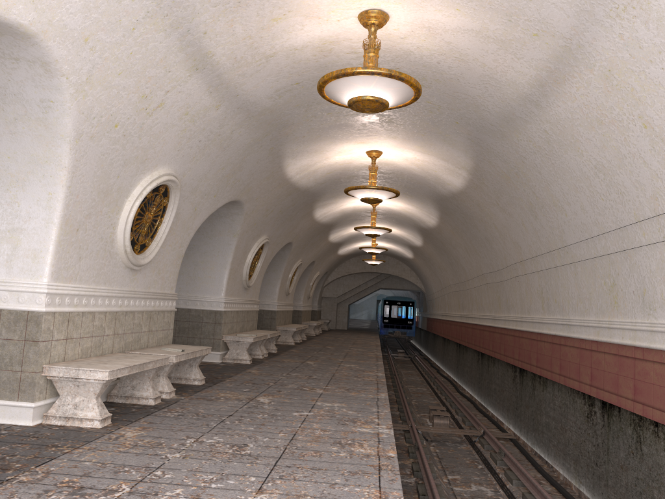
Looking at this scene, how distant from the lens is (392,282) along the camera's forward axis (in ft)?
104

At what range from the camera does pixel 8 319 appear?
5060 millimetres

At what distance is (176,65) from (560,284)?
6.00m

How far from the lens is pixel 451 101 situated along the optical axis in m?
7.30

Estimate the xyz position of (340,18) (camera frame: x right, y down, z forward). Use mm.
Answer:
(79, -2260, 5637)

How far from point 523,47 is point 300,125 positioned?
3798 mm

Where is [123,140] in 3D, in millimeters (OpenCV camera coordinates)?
(-2006, -1052, 5534)

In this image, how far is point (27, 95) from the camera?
453cm

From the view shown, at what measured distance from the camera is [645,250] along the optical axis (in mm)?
5623

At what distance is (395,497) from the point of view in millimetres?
3649

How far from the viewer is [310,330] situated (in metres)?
22.9

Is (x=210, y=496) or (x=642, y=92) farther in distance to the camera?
(x=642, y=92)

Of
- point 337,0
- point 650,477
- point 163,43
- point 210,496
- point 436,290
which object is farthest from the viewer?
point 436,290

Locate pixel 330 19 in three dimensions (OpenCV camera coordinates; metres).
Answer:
(-0.02, -2.25, 5.64)

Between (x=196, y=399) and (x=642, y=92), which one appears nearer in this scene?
(x=642, y=92)

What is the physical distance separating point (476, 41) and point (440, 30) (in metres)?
0.37

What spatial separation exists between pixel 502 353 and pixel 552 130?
6.77 meters

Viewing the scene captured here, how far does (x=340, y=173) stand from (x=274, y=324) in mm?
6636

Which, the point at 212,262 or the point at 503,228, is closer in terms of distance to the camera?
the point at 503,228

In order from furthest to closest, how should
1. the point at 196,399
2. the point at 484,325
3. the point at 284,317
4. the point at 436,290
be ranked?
the point at 436,290
the point at 284,317
the point at 484,325
the point at 196,399

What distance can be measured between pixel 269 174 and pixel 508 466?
19.5 feet

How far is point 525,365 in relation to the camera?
10.2 m

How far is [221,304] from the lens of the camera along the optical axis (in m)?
11.0
